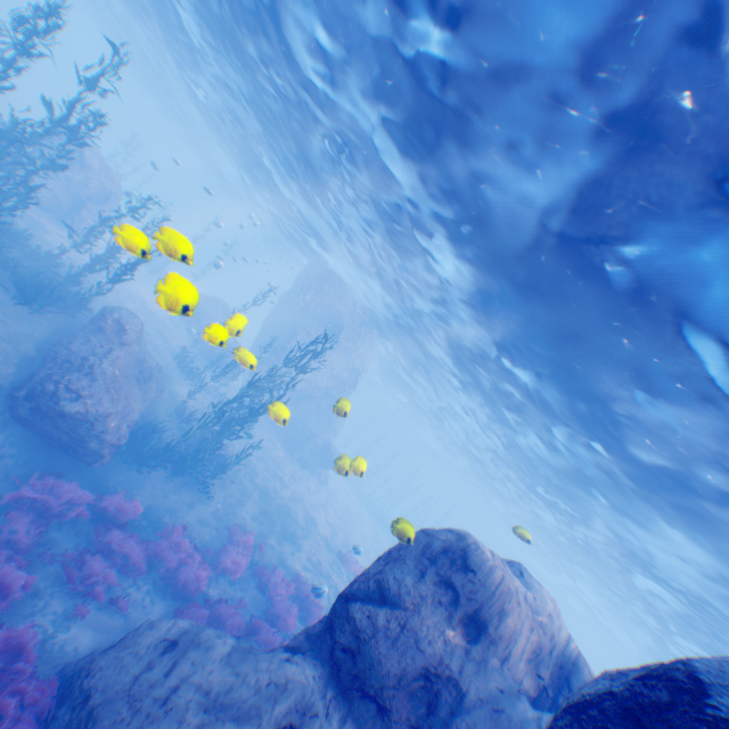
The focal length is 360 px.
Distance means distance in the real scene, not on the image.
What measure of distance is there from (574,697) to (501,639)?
2.45m

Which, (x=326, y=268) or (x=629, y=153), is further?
(x=326, y=268)

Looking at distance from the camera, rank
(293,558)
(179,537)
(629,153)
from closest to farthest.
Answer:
(629,153), (179,537), (293,558)

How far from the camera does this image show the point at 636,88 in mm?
5668

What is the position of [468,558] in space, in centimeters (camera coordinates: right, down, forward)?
(212, 396, 743)

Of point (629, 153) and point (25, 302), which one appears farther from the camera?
point (25, 302)

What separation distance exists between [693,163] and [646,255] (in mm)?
2011

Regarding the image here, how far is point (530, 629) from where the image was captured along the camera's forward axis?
728 cm

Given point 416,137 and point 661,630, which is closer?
point 416,137

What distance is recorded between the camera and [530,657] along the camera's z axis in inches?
279

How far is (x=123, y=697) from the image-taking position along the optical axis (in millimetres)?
5887

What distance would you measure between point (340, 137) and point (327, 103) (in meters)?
1.25

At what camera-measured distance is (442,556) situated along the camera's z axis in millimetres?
7496

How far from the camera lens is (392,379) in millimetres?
47469

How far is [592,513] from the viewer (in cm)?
2044

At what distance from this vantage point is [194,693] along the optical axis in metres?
5.95

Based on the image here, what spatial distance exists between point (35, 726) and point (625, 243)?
546 inches

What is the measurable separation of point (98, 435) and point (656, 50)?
15623 mm

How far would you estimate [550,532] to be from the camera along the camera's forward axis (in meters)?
32.9

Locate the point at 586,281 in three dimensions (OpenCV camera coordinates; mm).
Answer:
(5589, -2083, 9195)

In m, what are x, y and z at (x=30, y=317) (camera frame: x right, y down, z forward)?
(-11.37, -1.61, 12.40)

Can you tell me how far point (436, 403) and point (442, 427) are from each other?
7.75m

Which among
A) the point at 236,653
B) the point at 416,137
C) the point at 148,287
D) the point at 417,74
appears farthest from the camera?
the point at 148,287
